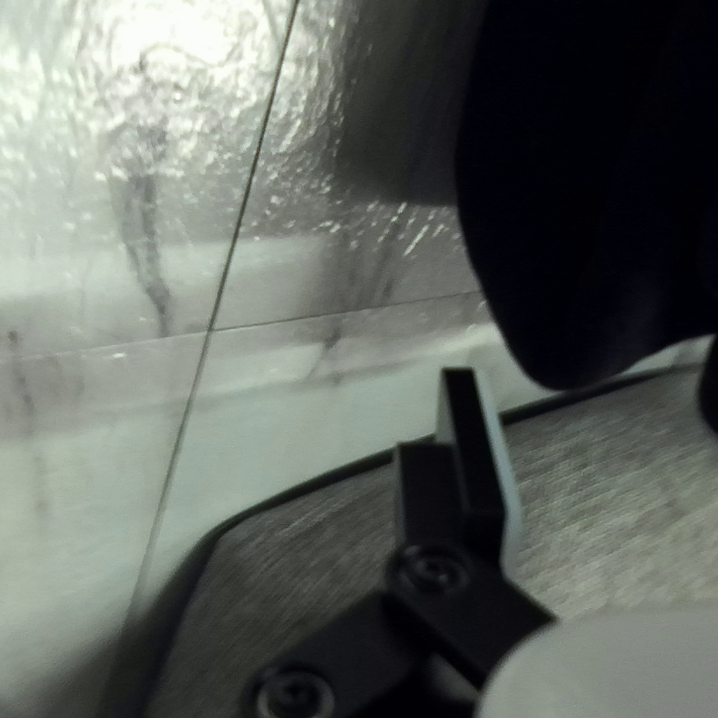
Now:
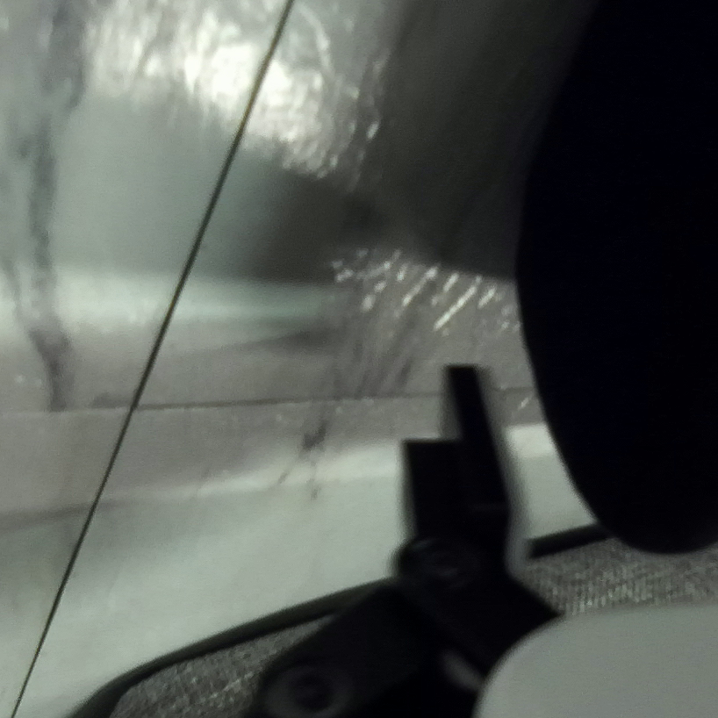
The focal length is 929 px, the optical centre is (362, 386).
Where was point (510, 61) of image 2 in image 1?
[425, 79]
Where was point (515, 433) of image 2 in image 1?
[480, 325]
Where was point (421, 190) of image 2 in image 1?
[379, 168]
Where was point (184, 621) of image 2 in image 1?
[257, 481]
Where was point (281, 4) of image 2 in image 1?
[273, 77]
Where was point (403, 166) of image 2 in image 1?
[364, 155]
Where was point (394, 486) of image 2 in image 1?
[394, 372]
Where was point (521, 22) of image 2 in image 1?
[428, 55]
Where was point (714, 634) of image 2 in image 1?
on the gripper
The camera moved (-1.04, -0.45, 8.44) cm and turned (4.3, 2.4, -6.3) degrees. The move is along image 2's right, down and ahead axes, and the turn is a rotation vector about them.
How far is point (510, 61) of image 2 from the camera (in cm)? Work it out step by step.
In image 1: (425, 79)
Lens distortion: small
Corrected for the turn = (425, 79) rotated by (-4.3, -2.4, 6.3) degrees = (414, 162)
Disparity in y = 162 - 61 = 101 px
Pixels from centre = 162 - 386 = -224 px
Depth = (focal length * move down - pixels from centre * move ahead) / disparity = (929 * (-0.45) - (-224) * 8.44) / 101 = (-418.05 - (-1890.56)) / 101 = 1472.51 / 101 = 14.6 cm
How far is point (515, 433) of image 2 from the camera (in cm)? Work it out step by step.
In image 1: (480, 325)
Lens distortion: small
Corrected for the turn = (480, 325) rotated by (-4.3, -2.4, 6.3) degrees = (443, 406)
Disparity in x = 443 - 515 = -72 px
Pixels from centre = 443 - 362 = 81 px
Depth = (focal length * move right - pixels from centre * move ahead) / disparity = (929 * (-1.04) - 81 * 8.44) / (-72) = (-966.16 - 683.64) / (-72) = -1649.8 / (-72) = 22.9 cm
